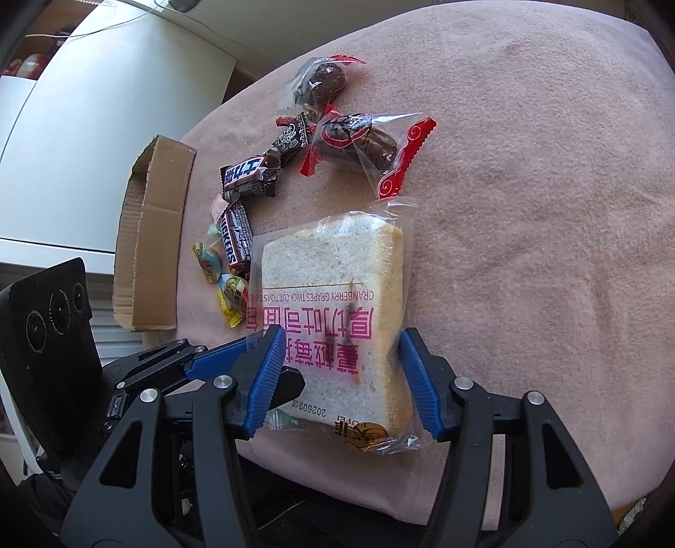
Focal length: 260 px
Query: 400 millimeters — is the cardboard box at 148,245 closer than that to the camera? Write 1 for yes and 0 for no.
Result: 1
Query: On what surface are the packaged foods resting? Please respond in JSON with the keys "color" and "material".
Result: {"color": "pink", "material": "soft fabric"}
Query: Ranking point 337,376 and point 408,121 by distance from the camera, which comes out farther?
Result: Checking point 337,376 against point 408,121, the farther from the camera turns out to be point 408,121.
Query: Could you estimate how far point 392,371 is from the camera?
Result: Relative to the camera, point 392,371 sits at a depth of 105 millimeters.
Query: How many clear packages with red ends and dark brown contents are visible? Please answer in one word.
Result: Two
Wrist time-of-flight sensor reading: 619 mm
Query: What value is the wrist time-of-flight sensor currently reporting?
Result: It reports 619 mm.
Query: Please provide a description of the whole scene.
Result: A black gripper with blue pads is positioned around a packaged piece of white bread on a soft pink surface. Several smaller wrapped snacks and sweets lie beyond the bread, near an open cardboard box. White furniture is visible in the background on the left.
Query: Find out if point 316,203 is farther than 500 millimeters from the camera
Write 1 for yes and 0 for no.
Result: 0
